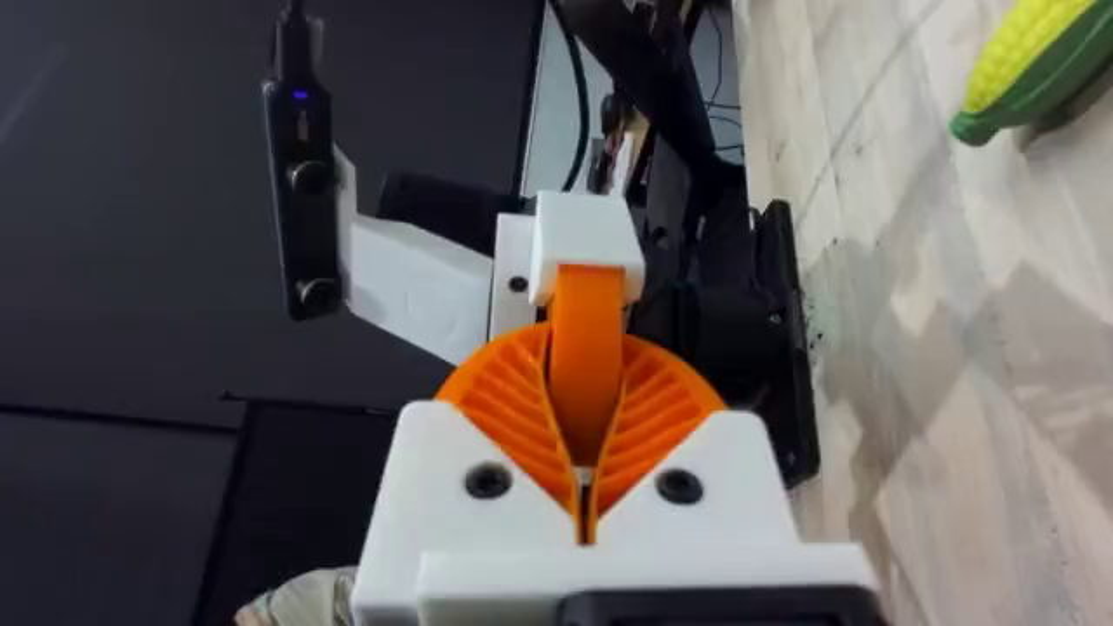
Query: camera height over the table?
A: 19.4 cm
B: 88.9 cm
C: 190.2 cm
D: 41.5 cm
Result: A
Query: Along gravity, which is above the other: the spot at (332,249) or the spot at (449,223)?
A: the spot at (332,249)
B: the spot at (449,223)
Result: A
